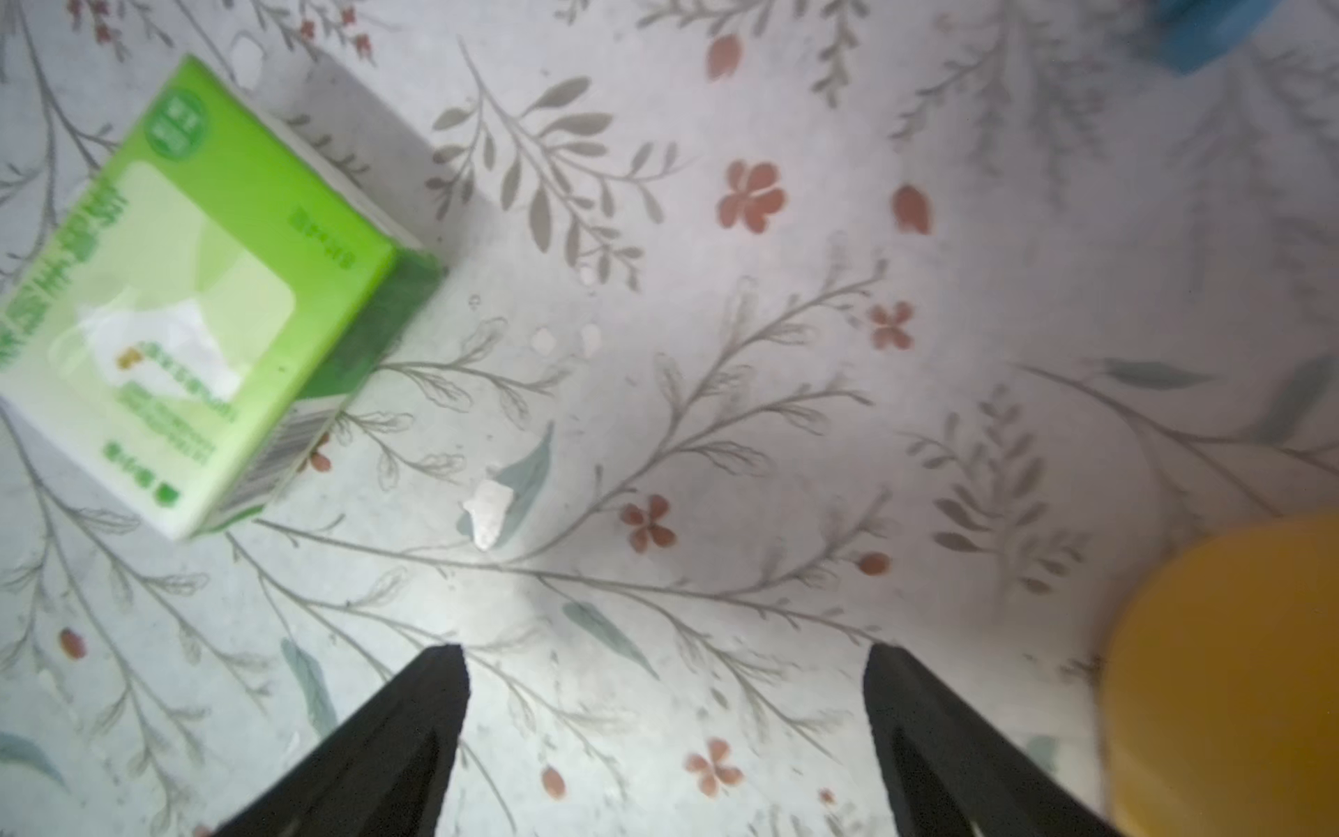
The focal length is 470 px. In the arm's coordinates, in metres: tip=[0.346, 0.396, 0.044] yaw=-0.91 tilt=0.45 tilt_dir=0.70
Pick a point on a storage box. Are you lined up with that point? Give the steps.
Storage box: at (216, 298)
Where the gripper would land: (668, 619)
Gap right in the picture ~ -0.087 m
Gap up in the picture ~ 0.070 m
Picture right, in the arm's axes = (cos(yaw), sin(yaw)) = (cos(-0.91), sin(-0.91)) = (0.614, -0.790)
Picture up, in the arm's axes = (-sin(yaw), cos(yaw)) = (0.790, 0.614)
Move = gap right * picture right + gap up * picture up = -0.087 * (0.614, -0.790) + 0.070 * (0.790, 0.614) = (0.002, 0.112) m
Target = tip + move = (0.346, 0.396) + (0.002, 0.112) = (0.348, 0.508) m
Length of the move = sqrt(0.002**2 + 0.112**2) = 0.112 m
Lined up (within 0.02 m)? 0.112 >= 0.02, so no
